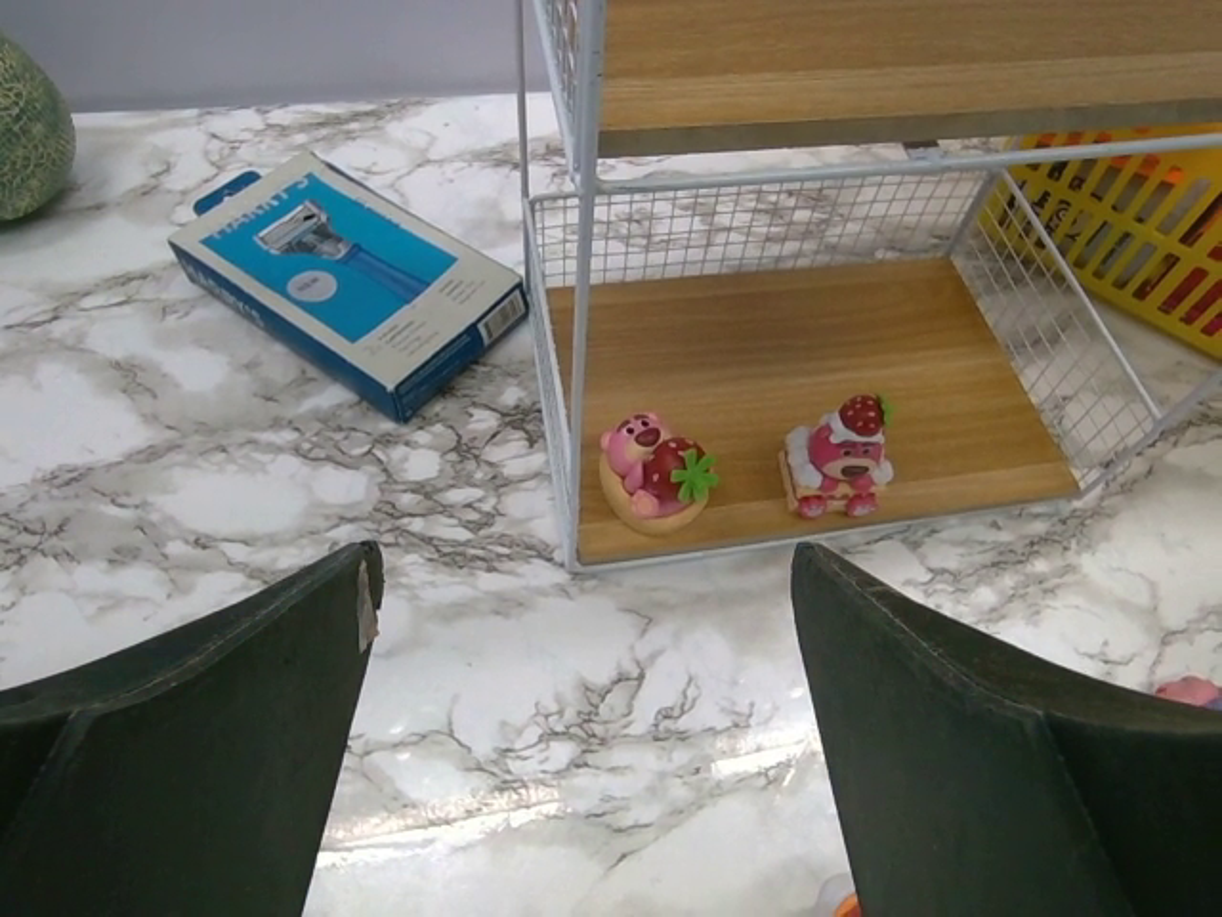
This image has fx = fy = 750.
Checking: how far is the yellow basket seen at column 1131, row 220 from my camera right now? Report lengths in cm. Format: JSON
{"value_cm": 46}
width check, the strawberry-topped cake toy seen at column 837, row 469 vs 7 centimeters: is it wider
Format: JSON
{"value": false}
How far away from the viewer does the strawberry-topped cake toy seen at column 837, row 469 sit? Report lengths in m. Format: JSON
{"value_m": 0.37}
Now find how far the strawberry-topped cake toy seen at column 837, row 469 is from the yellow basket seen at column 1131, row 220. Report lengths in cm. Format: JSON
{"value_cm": 28}
